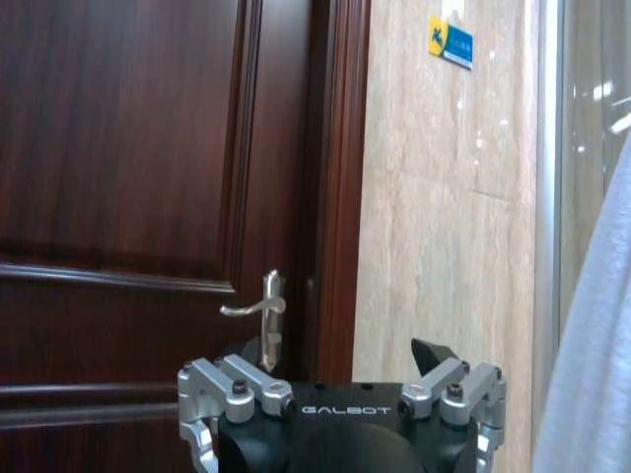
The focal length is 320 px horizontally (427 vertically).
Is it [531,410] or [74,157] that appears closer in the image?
[74,157]

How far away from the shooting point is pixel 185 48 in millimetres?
588

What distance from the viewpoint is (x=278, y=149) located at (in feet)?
2.104

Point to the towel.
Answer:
[593,374]

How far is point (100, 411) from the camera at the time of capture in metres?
0.508

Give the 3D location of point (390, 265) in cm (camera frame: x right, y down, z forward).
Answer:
(13.3, 4.2, 61.0)

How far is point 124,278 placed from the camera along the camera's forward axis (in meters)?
0.529

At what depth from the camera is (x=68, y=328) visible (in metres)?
0.499

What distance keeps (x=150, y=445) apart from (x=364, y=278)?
425 millimetres

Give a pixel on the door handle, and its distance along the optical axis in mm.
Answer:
(270, 304), 586 mm

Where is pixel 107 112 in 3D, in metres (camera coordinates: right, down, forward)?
(-0.358, -0.155, 0.537)

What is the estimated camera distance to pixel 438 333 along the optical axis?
644 millimetres

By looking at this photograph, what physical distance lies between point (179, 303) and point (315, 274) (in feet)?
0.791

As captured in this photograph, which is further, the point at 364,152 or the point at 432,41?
the point at 432,41

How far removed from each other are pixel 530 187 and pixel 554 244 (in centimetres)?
11.3

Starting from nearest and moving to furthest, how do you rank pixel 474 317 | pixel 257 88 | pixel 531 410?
pixel 257 88 < pixel 474 317 < pixel 531 410

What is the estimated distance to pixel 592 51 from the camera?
0.844 meters

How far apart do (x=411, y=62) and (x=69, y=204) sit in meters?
0.648

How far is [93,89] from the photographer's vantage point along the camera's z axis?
1.741 ft
